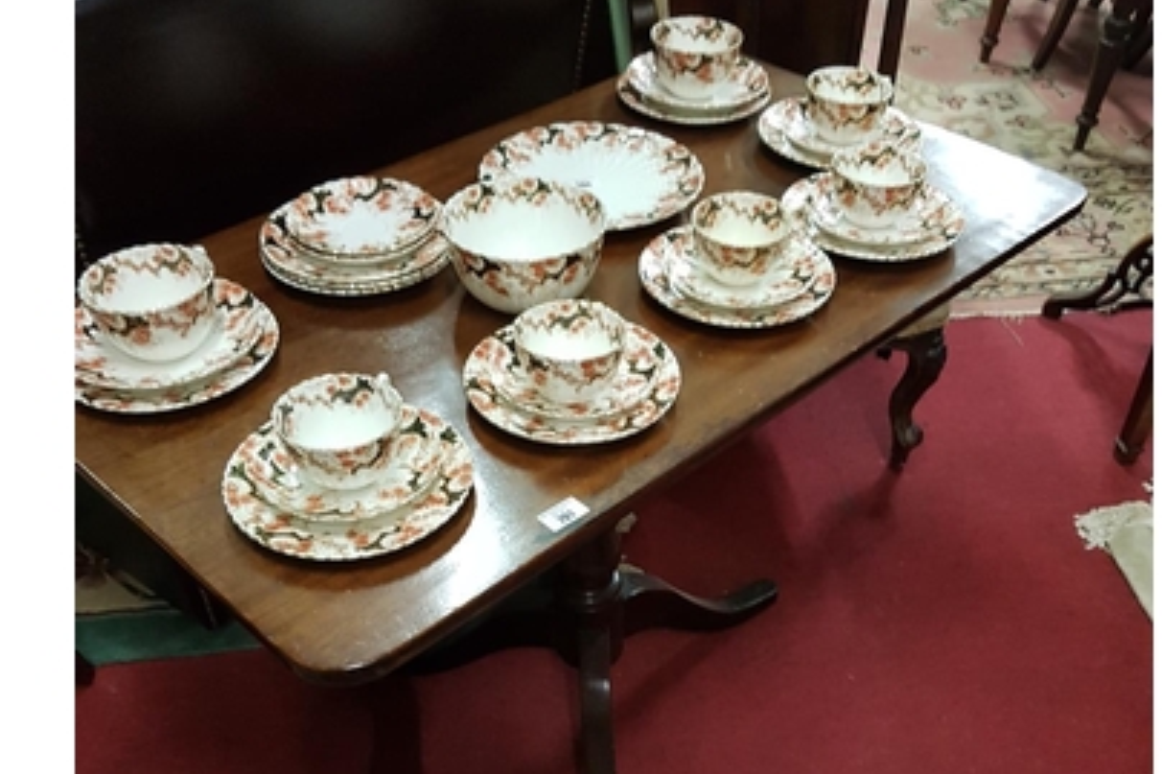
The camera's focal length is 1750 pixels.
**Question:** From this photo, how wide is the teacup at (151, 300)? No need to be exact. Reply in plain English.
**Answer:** The real-world width of the teacup at (151, 300) is close to 0.1 m.

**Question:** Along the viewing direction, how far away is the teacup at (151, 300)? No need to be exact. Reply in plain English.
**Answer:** Along the camera's viewing axis, the teacup at (151, 300) is 1.3 m out.

